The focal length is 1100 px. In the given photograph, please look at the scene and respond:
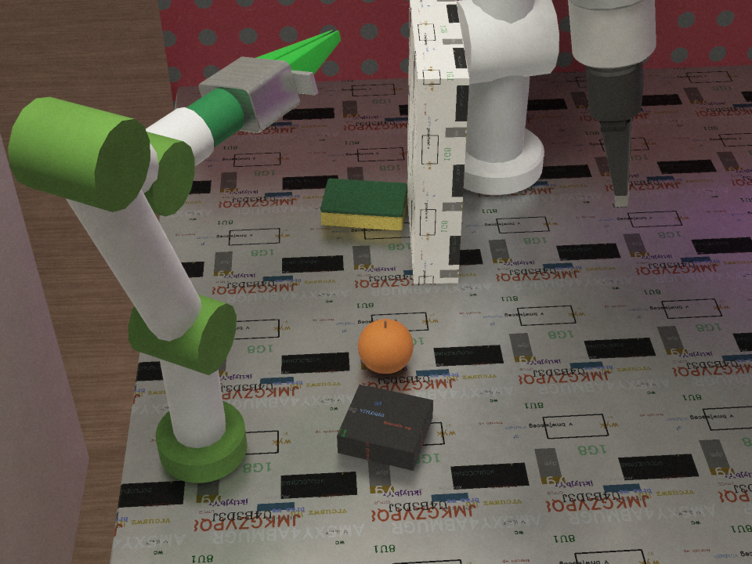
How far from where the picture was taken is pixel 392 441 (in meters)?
1.103

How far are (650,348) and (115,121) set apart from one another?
70.4 centimetres

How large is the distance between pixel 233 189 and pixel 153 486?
500 mm

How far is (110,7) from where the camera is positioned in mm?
3731

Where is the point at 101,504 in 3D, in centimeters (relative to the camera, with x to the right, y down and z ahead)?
(-53.7, 43.6, 215.8)

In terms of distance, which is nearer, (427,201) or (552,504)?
(552,504)

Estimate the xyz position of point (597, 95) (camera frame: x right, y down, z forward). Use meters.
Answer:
(0.196, -0.166, 0.980)

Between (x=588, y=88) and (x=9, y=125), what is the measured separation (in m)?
2.542

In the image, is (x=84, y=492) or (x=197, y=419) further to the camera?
(x=84, y=492)

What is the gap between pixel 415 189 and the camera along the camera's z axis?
1236mm

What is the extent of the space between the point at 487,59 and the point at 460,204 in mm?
204

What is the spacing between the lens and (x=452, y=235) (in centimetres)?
127.8

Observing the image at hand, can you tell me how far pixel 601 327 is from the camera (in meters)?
1.267

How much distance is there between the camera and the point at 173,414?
3.512ft

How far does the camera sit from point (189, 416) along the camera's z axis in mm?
1060

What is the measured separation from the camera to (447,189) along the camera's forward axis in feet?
4.053

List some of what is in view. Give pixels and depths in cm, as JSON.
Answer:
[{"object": "sponge", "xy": [364, 204], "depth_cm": 140.1}]

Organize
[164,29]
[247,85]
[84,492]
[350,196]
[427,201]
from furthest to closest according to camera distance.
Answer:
[84,492] → [164,29] → [350,196] → [427,201] → [247,85]
